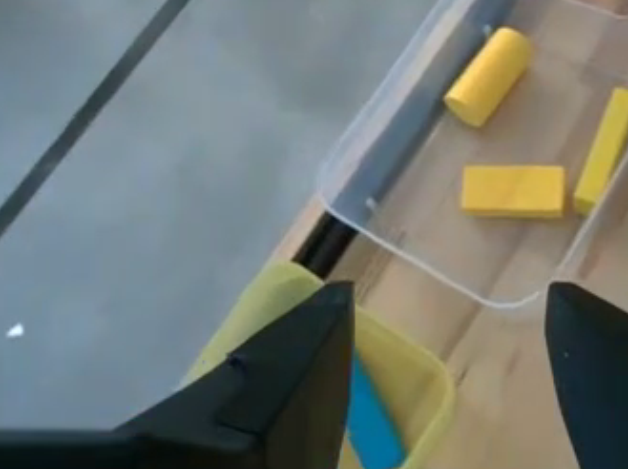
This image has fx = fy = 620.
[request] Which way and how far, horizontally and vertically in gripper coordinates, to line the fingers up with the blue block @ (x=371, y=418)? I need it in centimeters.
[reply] 2.9 to the left, then 17.2 down
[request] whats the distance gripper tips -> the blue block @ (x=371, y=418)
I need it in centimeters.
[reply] 25.4
